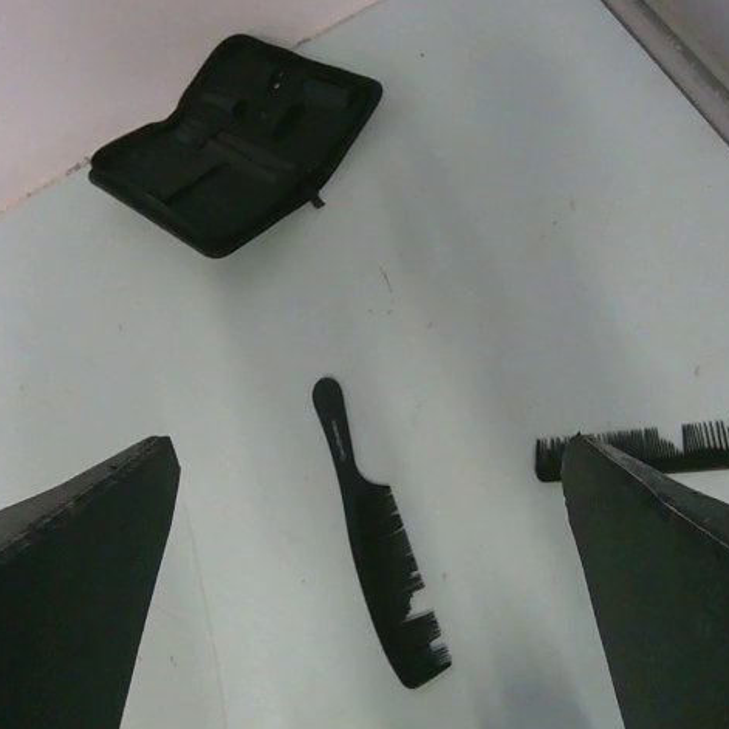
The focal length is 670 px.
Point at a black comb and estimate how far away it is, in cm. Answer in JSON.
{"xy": [407, 633], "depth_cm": 37.1}
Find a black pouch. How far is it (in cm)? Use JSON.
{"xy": [217, 171], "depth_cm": 57.2}
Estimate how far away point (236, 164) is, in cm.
57.1
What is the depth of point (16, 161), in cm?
68.8
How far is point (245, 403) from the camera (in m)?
0.48
